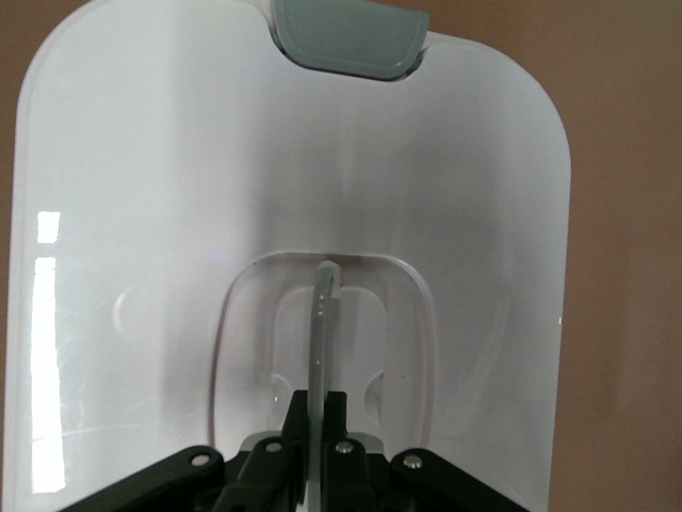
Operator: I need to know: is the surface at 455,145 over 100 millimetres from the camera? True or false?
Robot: True
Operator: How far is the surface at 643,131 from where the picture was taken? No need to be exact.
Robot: Along the camera's viewing axis, the surface at 643,131 is 326 millimetres out.
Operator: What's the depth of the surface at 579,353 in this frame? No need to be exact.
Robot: Looking through the camera, the surface at 579,353 is about 324 millimetres away.
